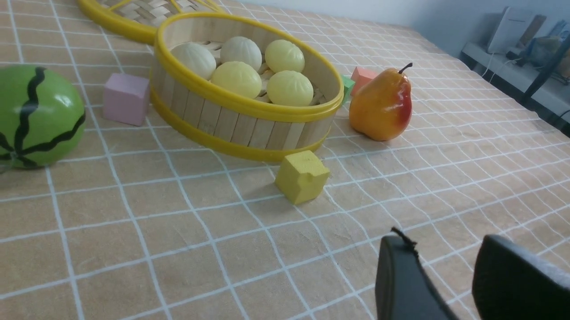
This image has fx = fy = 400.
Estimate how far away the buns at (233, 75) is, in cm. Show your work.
Actual span ≈ 5.1 cm
Opposite edges: (217, 68), (261, 87)
Span in pixels = sqrt((261 - 217)^2 + (87 - 68)^2) = 48 px
Depth = focal length * actual span / span in pixels = 400 * 5.1 / 48 = 42.5 cm
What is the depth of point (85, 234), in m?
0.285
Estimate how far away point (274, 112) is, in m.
0.389
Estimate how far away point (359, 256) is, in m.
0.359
